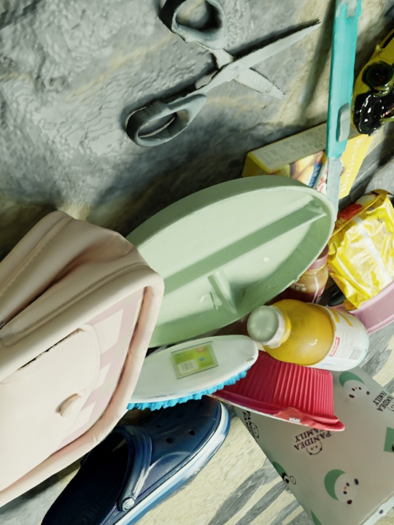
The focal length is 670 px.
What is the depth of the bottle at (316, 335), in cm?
71.5
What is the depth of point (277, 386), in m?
0.768
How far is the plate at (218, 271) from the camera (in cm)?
58.0
